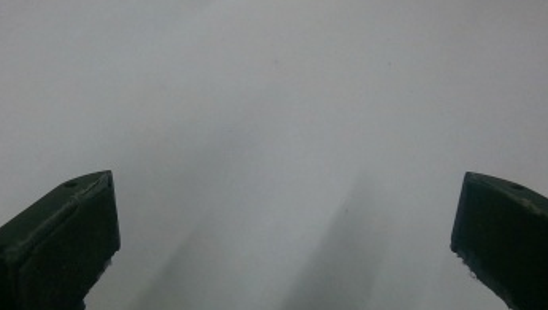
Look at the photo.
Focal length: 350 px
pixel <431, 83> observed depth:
7.7 in
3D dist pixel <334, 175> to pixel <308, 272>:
1.8 in
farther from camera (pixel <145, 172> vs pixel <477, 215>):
pixel <145, 172>
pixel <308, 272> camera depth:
5.0 in
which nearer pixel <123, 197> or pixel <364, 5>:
pixel <123, 197>
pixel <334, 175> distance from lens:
6.0 in
